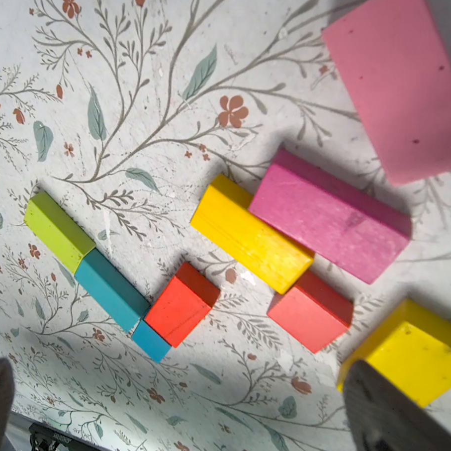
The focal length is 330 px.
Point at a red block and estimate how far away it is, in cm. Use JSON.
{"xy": [311, 312], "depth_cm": 16.5}
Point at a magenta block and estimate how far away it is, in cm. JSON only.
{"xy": [341, 223], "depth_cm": 14.0}
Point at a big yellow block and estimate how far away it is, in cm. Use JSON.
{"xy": [417, 349], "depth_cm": 14.5}
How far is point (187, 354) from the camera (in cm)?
26.0
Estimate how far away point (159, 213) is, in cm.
21.4
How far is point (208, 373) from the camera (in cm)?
25.5
